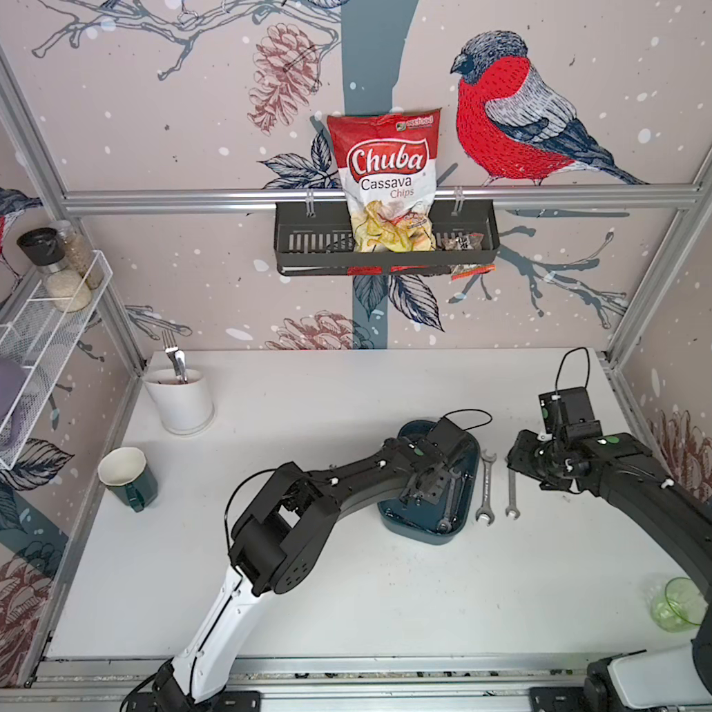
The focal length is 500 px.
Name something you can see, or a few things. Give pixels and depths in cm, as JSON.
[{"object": "small silver wrench", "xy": [512, 509], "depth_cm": 97.2}, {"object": "red cassava chips bag", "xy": [386, 162], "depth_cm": 81.5}, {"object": "dark lid spice jar", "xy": [45, 246], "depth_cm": 79.3}, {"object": "green ceramic mug", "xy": [124, 470], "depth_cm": 96.3}, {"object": "metal fork", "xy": [176, 354], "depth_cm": 107.7}, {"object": "cream round jar", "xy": [67, 290], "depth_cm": 84.7}]
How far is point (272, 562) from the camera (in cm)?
56.4
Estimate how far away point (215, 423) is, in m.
1.109
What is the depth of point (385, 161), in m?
0.814
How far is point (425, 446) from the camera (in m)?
0.798
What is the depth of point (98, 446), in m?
1.136
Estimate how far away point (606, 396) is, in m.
1.175
